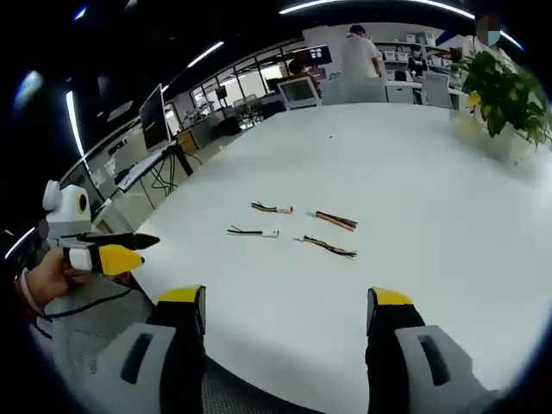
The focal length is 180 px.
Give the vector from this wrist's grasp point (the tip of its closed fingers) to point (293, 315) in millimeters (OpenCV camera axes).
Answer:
(2, 59, 48)

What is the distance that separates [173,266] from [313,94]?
2342 mm

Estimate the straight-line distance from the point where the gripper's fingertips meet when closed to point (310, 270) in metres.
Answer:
0.092

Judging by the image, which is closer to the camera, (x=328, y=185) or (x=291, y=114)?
(x=328, y=185)

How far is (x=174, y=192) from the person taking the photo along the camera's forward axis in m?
0.576

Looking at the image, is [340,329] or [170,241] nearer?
[340,329]

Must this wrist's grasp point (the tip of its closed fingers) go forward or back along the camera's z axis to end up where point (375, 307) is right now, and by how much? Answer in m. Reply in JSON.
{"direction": "back", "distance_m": 0.047}

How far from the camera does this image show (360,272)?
0.190m

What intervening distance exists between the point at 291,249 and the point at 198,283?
152 mm

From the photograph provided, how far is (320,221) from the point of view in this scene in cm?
27.3

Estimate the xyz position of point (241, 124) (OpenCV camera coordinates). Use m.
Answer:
(-1.155, -2.514, 4.842)

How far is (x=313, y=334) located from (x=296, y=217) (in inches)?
7.14

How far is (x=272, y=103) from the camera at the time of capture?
383.2 centimetres

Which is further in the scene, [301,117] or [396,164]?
[301,117]

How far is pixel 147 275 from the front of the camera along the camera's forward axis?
0.286 metres

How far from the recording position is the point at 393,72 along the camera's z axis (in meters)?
3.323

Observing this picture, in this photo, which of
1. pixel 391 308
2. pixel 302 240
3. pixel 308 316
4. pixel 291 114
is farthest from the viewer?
pixel 291 114

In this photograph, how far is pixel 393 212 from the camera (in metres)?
0.237

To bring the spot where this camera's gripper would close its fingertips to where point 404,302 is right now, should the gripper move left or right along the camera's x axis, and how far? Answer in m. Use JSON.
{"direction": "right", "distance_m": 0.060}

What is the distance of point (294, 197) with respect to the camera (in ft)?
1.103

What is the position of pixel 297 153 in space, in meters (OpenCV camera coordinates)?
(0.046, -0.159, 0.487)

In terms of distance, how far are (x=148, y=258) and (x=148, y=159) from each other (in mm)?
454

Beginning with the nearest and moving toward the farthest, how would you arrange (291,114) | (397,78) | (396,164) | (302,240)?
1. (302,240)
2. (396,164)
3. (291,114)
4. (397,78)

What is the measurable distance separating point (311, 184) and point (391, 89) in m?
2.801

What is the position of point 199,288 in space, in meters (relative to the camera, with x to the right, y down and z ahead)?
(-0.050, 0.048, 0.097)

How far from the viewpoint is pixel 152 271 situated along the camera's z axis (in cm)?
29.2

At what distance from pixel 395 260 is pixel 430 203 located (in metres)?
0.129
